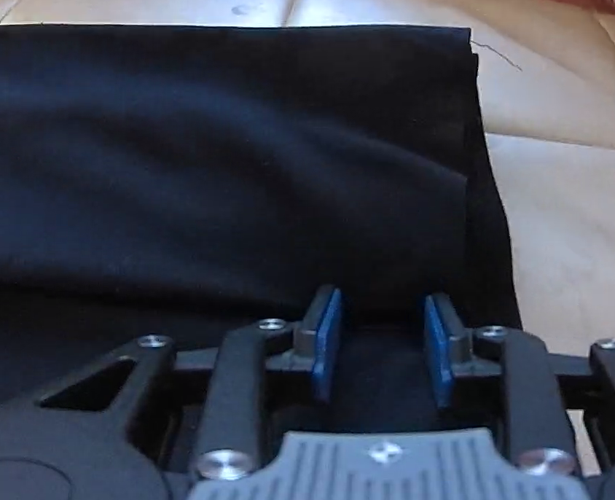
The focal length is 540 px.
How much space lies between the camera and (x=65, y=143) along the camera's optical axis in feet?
0.584

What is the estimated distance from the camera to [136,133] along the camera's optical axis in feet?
0.584

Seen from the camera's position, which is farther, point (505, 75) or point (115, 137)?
point (505, 75)

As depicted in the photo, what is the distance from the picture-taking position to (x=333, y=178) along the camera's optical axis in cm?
16.1

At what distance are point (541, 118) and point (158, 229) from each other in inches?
6.99

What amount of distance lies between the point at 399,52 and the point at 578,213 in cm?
9.5

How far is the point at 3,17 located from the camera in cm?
30.5

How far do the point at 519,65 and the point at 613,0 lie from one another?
0.132m

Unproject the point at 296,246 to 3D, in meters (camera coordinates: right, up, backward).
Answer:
(-0.003, 0.001, -0.155)

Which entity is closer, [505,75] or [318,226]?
[318,226]

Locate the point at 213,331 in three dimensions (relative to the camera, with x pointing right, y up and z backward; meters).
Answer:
(-0.026, -0.022, -0.148)

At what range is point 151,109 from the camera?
0.182 metres

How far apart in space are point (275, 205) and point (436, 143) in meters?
0.055

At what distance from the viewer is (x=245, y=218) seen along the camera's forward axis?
0.161 metres

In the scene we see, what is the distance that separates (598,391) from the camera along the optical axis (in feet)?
0.252

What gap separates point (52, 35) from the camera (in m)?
0.219

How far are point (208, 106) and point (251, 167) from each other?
0.107ft

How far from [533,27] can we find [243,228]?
0.232 m

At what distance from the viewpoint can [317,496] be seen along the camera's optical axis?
0.056 metres

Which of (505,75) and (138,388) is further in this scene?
(505,75)

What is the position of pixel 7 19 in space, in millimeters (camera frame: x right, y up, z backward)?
(-206, 143, -302)

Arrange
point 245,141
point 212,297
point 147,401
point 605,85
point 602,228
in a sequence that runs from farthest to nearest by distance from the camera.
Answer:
point 605,85 > point 602,228 > point 245,141 > point 212,297 > point 147,401

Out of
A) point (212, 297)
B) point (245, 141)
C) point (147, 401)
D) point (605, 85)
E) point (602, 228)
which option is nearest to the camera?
point (147, 401)
